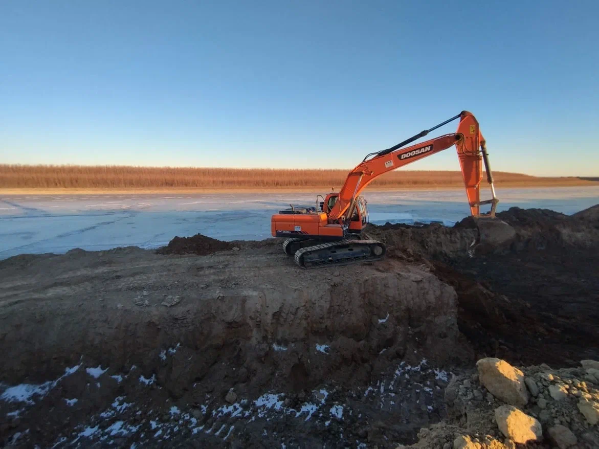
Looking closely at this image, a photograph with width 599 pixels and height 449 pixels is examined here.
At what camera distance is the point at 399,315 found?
260 inches

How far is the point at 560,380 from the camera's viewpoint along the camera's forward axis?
334cm

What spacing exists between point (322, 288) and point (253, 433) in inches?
112

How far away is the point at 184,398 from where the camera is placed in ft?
16.6

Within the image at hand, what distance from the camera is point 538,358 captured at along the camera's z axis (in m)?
5.90

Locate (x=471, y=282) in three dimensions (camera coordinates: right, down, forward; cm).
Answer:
(430, 145, 820)

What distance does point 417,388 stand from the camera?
5.40m

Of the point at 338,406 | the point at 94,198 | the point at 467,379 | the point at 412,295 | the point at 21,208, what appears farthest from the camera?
the point at 94,198

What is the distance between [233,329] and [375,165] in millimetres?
5359

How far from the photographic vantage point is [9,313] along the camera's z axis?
5723 mm

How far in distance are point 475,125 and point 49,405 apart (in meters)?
10.2

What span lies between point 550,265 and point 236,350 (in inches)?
411

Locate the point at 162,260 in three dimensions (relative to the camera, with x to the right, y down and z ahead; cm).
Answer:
(-369, 96, 882)

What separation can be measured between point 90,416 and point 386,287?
5.49m

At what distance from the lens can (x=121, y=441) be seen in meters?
4.48

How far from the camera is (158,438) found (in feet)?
14.8

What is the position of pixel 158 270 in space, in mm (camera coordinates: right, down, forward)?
(-3425, 1111, 7949)

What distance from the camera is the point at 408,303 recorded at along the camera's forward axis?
265 inches

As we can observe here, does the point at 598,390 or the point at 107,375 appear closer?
the point at 598,390

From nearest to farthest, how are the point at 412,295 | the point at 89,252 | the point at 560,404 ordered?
1. the point at 560,404
2. the point at 412,295
3. the point at 89,252

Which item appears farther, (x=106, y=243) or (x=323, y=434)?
(x=106, y=243)

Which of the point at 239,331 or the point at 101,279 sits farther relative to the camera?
the point at 101,279

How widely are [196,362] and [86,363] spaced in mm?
1741
